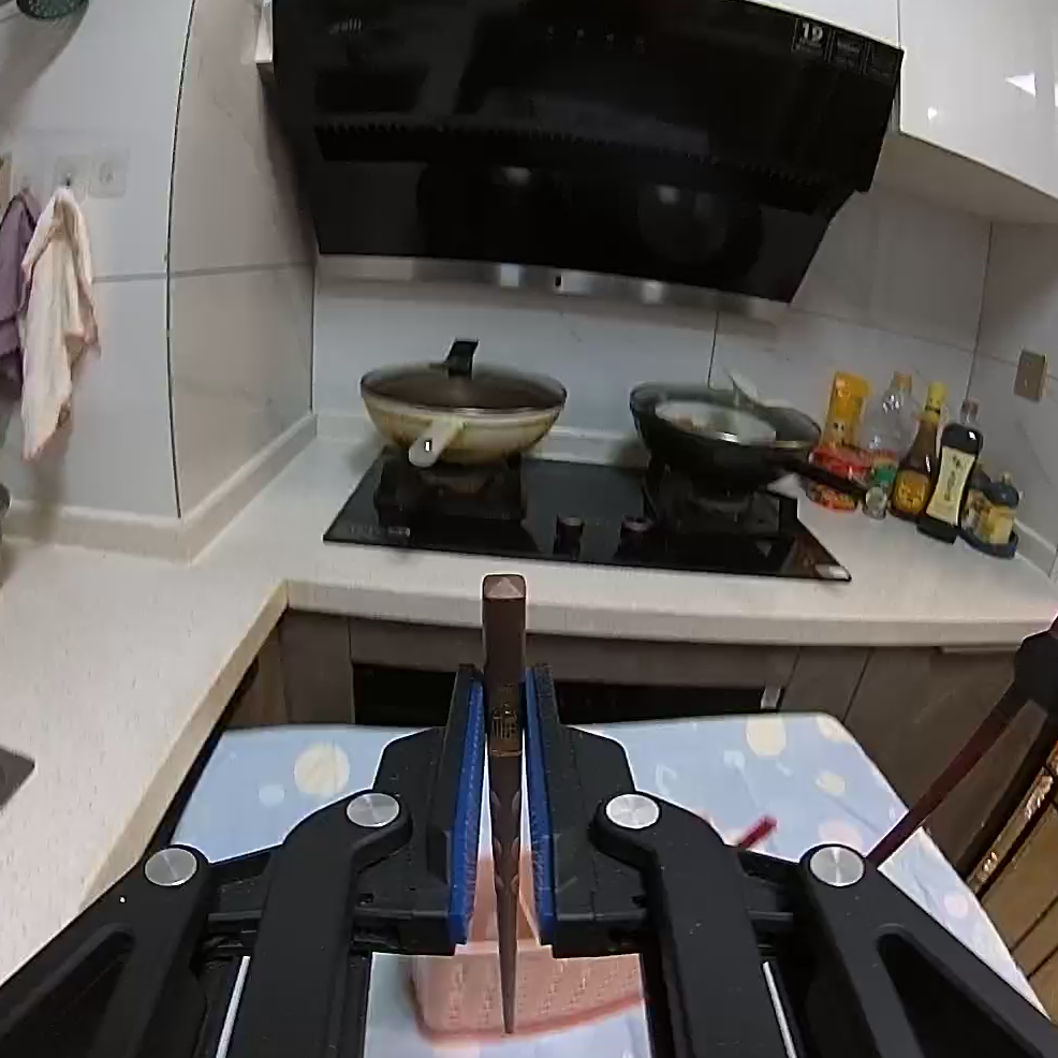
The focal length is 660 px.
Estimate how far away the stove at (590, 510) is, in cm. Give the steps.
True size ≈ 72.7 cm
Opposite edges: (352, 493), (804, 527)
Size in the image = √((804 − 352)² + (527 − 493)²) = 453 px
Depth = focal length × true size ÷ size in the image = 660 × 72.7 ÷ 453 = 105.9 cm
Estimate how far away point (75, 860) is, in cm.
34.9
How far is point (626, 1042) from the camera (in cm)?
33.2
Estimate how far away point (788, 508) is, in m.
0.990
